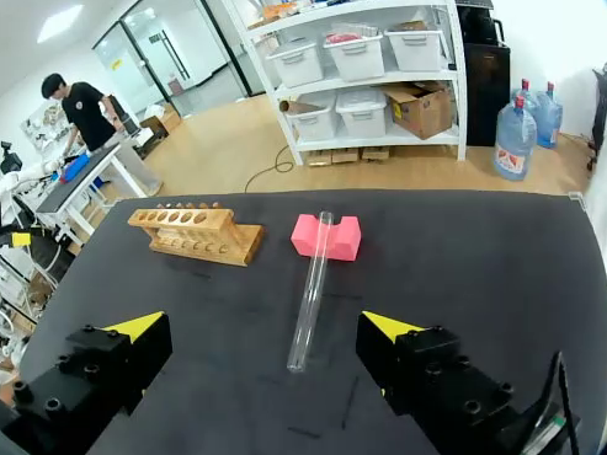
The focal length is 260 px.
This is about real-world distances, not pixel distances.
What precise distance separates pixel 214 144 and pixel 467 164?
94.39 inches

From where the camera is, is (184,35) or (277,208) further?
(184,35)

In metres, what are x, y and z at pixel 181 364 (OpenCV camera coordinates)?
(-0.157, 0.186, 0.285)

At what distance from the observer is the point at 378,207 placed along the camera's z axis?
0.374 meters

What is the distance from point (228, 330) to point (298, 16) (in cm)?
140.7

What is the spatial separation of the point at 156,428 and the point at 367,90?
1.803 meters

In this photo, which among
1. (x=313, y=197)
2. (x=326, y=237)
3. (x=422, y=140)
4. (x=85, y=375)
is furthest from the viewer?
(x=422, y=140)

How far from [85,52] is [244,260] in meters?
5.619

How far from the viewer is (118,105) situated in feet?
9.348

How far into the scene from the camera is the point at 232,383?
0.257 meters

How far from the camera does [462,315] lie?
237mm

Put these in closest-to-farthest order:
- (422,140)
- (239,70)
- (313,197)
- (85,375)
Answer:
1. (85,375)
2. (313,197)
3. (422,140)
4. (239,70)

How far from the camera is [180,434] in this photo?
21.5cm

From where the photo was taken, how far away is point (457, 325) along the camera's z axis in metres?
0.232

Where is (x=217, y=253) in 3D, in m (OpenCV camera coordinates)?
(-0.131, 0.041, 0.383)

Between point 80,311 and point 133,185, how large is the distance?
1550 millimetres

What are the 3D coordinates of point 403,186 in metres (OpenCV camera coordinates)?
(0.580, -0.234, 1.419)

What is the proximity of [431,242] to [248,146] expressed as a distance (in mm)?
2251

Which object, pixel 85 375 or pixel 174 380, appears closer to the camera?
pixel 85 375

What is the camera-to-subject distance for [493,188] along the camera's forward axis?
3.913 feet

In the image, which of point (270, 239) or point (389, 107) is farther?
point (389, 107)

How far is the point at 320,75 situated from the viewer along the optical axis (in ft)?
4.239

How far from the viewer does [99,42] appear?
2.732m
